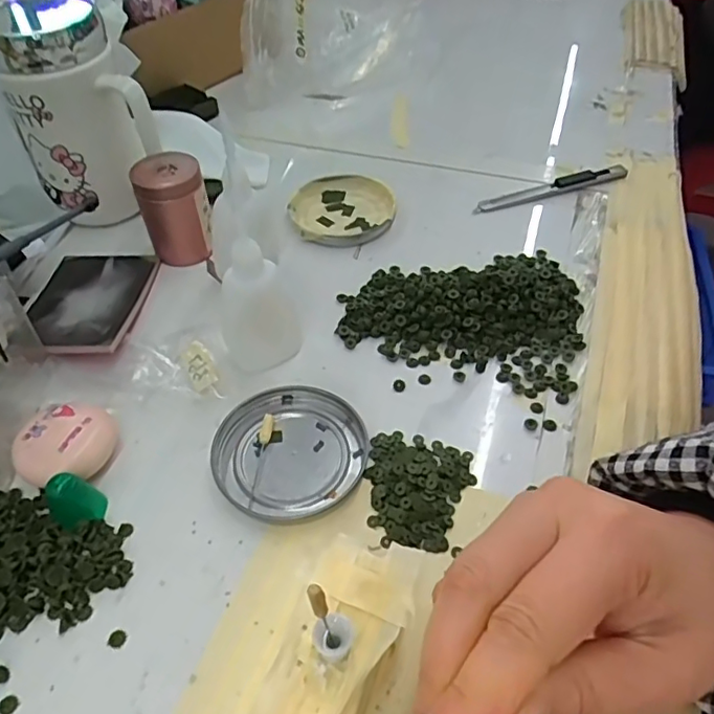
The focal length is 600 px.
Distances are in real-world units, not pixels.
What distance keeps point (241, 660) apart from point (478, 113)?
3.087 ft

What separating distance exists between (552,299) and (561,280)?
0.030 m

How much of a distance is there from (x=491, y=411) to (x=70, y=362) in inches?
9.64

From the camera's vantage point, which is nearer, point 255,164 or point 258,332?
point 258,332

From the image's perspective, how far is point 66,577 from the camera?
0.269 meters

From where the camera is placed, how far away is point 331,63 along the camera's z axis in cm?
60.0

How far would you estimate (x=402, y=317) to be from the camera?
1.217ft

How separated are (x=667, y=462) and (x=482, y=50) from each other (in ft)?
2.713

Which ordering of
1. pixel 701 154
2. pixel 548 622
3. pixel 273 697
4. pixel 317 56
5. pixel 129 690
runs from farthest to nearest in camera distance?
pixel 701 154 > pixel 317 56 > pixel 129 690 > pixel 273 697 > pixel 548 622

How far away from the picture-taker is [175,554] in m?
0.284

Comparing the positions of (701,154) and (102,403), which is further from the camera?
(701,154)

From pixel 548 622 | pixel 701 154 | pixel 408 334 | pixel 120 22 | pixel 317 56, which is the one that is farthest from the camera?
pixel 701 154

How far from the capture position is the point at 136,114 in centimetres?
39.9

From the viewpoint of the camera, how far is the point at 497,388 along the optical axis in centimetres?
34.7

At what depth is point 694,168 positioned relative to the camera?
1113mm

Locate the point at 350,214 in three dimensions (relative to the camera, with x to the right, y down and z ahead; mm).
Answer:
(-5, -110, 461)

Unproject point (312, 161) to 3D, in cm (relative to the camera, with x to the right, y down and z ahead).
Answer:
(-3.8, -16.8, 51.6)

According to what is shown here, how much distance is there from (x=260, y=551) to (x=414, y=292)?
183 millimetres

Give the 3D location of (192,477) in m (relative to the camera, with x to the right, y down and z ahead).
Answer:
(-0.085, 0.062, 0.308)

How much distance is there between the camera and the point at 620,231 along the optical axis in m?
0.433

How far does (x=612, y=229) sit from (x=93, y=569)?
39.5 cm

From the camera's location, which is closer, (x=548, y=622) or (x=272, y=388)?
(x=548, y=622)

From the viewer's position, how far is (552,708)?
0.521 ft
